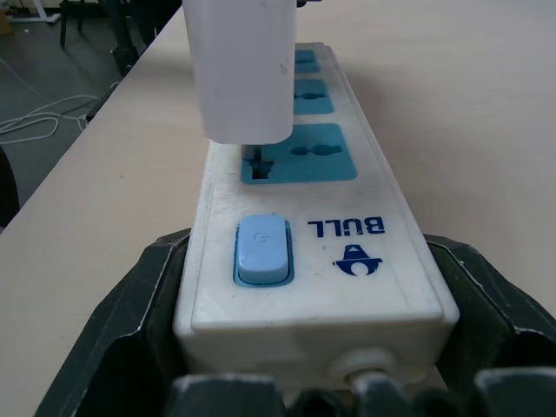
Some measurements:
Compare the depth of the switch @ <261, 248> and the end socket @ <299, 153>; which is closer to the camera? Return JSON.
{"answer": "switch"}
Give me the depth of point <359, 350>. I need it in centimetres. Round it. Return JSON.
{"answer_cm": 7}
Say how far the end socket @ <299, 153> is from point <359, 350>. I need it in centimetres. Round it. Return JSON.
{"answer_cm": 6}
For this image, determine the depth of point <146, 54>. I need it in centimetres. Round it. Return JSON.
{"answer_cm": 29}
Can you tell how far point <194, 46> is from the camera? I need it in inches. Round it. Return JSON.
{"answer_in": 3}
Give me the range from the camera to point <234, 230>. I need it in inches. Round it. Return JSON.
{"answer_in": 3}
